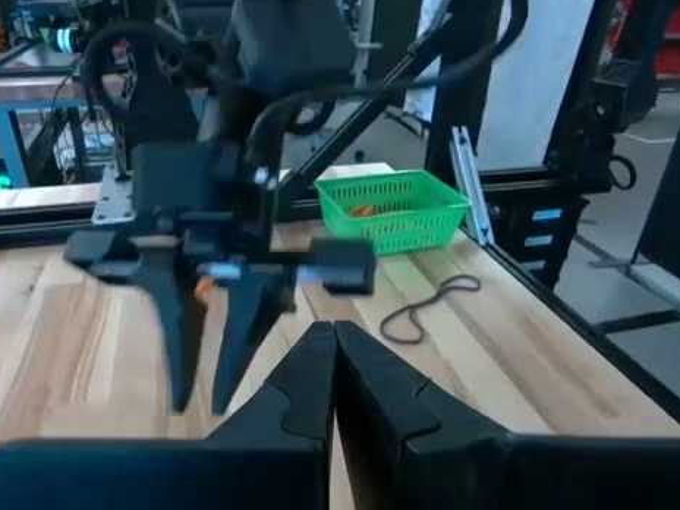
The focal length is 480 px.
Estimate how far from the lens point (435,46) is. ~560 millimetres.
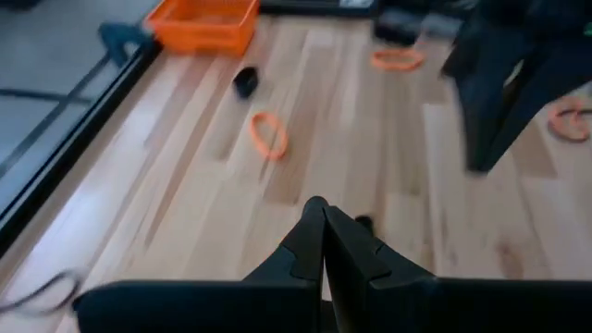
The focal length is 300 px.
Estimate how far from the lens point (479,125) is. ~171 millimetres.
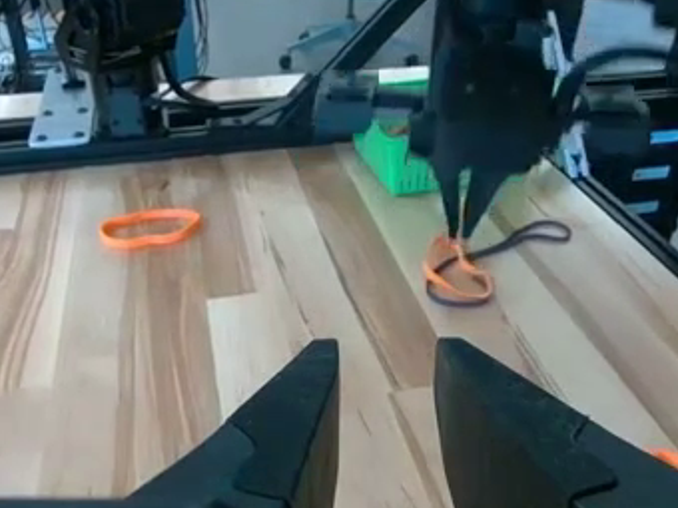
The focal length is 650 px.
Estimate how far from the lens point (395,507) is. ~294 millimetres.
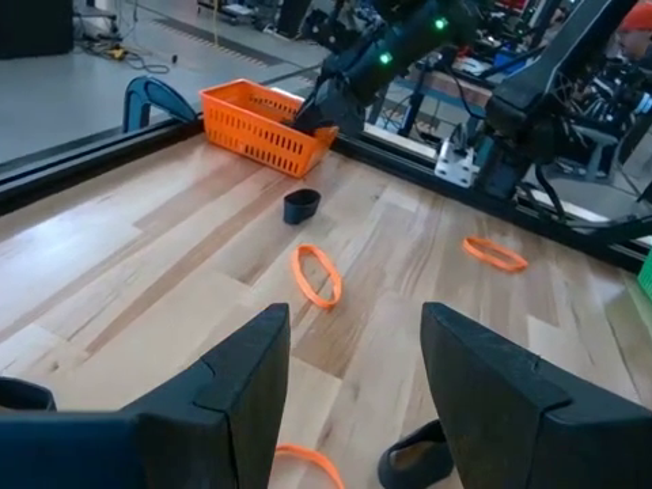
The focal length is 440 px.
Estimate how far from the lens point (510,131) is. ~529 millimetres.
